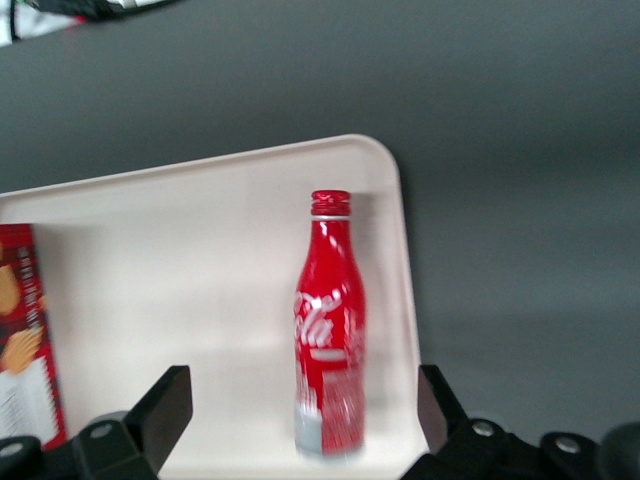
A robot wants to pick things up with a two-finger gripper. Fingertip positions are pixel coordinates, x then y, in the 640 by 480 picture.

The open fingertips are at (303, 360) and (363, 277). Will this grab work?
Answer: No

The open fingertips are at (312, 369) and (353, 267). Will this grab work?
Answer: No

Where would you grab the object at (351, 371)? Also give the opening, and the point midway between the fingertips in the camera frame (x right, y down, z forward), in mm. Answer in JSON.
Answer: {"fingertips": [[287, 320], [380, 322]], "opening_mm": 75, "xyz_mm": [7, 64, 305]}

